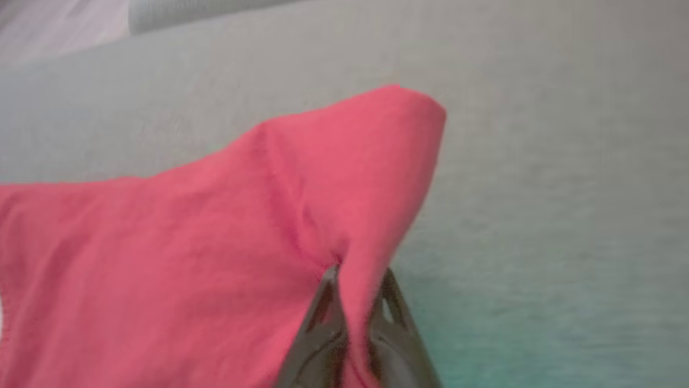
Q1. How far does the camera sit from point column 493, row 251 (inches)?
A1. 5.6in

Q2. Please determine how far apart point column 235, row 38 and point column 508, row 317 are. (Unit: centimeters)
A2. 28.3cm

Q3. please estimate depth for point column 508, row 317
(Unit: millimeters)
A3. 127mm

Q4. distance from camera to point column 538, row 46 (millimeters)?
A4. 214mm

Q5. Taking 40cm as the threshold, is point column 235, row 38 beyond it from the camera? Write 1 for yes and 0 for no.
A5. 0

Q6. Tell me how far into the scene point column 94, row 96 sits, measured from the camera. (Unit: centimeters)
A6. 30.0cm

